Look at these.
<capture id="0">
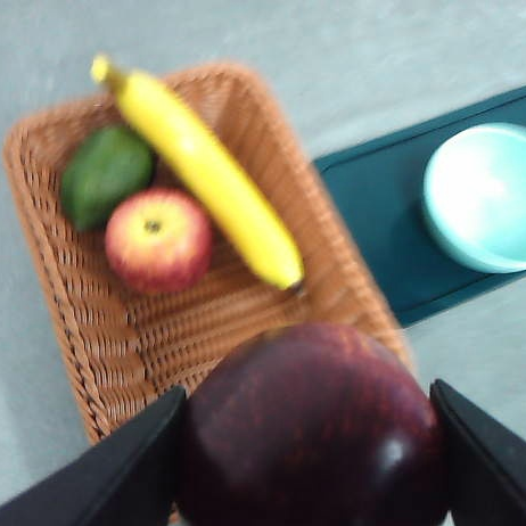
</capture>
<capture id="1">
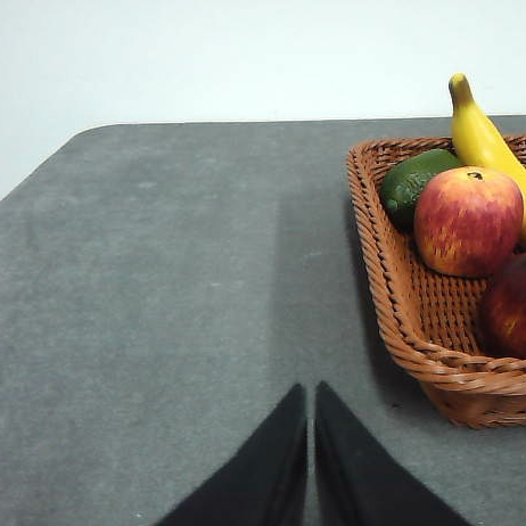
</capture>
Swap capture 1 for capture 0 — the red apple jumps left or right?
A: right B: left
B
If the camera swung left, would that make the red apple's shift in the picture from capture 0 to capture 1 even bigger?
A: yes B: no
A
